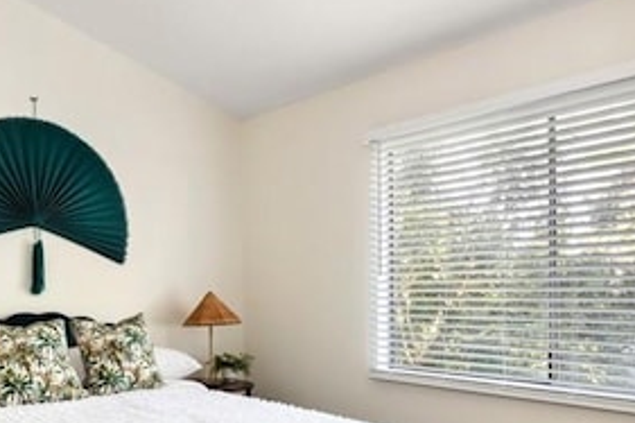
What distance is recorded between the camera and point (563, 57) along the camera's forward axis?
3186 mm

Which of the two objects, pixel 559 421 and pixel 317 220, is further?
pixel 317 220

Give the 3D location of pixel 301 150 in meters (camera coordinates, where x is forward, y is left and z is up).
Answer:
(4.22, 0.14, 0.37)

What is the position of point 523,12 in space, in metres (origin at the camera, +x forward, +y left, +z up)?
(3.24, -0.87, 0.86)

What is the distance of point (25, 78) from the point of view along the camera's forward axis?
11.6ft

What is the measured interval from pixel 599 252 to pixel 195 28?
7.59ft

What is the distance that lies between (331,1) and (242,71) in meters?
0.92

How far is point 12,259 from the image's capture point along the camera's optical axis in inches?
130

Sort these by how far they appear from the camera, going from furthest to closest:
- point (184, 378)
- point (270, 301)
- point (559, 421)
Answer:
point (270, 301) → point (184, 378) → point (559, 421)

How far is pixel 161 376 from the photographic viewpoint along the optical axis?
10.9ft

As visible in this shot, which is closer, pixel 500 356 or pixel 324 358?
pixel 500 356

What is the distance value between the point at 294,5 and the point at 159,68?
1.23m

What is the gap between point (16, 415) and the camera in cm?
235

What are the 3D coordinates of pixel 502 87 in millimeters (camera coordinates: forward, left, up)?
(3357, -828, 559)

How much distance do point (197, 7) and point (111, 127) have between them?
37.9 inches

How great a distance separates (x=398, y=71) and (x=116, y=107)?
1704 millimetres

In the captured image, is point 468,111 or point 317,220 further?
point 317,220

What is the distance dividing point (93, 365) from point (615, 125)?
8.57ft

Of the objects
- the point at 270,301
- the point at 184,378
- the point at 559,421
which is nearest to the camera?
the point at 559,421

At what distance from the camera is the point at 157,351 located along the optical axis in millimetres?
3475

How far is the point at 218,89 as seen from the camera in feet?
14.1

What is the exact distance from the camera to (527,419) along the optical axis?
3.09 meters

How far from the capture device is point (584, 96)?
3.09 m
